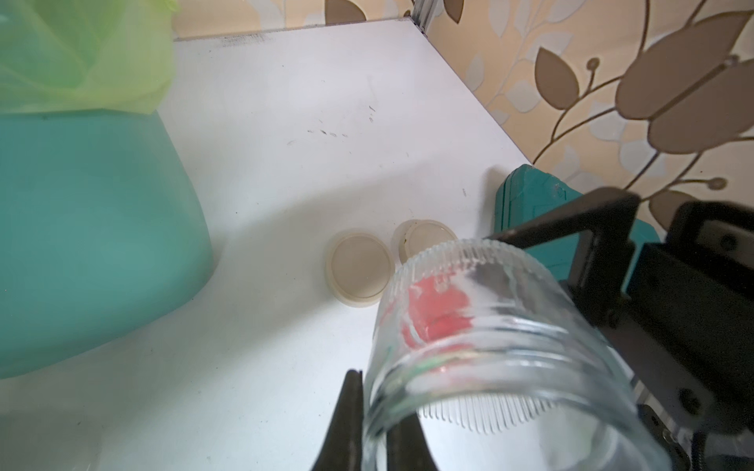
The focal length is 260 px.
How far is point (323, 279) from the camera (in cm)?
29.4
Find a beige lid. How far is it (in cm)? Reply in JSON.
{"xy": [359, 269], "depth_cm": 30.3}
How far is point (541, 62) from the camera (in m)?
0.468
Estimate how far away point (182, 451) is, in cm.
20.9
